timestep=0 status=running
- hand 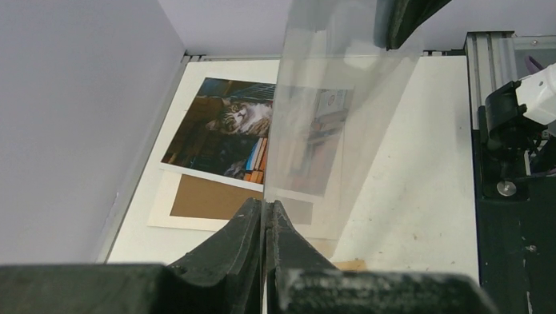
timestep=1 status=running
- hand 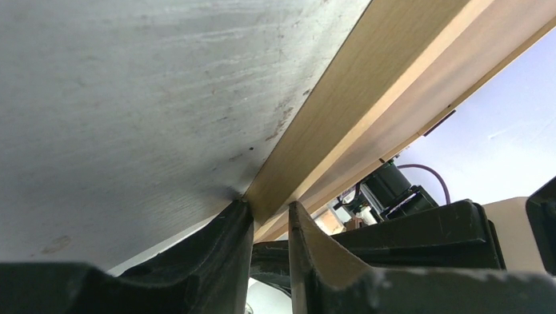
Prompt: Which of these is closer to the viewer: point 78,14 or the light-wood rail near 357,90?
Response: Point 78,14 is nearer.

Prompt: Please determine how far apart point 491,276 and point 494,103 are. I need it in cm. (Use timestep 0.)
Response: It comes to 27.9 centimetres.

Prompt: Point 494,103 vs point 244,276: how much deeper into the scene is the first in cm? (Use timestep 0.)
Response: By about 48.2 centimetres.

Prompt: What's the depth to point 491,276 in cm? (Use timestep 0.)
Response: Maybe 54.4 centimetres.

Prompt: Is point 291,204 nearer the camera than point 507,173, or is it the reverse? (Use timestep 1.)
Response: Looks like point 291,204.

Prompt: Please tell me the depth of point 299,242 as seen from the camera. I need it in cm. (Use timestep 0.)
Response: Roughly 9.4 centimetres.

